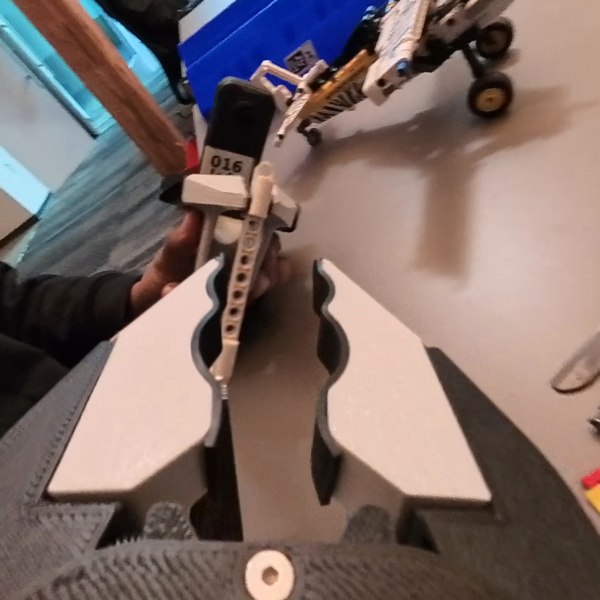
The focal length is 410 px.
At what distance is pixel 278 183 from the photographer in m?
0.418

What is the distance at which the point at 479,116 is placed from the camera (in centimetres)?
32.7

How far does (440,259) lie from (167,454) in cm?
22.6

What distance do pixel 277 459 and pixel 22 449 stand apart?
0.575 ft

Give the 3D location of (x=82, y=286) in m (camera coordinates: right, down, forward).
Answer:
(-0.213, -0.013, 0.379)

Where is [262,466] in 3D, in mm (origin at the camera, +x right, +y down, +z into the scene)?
(-22, 93, 228)

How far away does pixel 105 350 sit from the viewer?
8.9cm

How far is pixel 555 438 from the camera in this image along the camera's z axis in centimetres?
17.4

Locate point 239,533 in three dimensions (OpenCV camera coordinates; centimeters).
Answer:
(-3.3, 12.4, 21.5)

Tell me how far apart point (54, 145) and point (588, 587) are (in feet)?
17.454

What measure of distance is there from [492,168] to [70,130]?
17.459 feet

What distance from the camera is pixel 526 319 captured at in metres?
0.210

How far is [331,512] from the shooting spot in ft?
0.643

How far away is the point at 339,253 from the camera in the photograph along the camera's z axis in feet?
1.007

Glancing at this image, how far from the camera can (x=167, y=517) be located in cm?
5.8

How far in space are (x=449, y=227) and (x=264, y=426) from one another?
174 mm

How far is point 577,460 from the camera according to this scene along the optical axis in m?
0.167
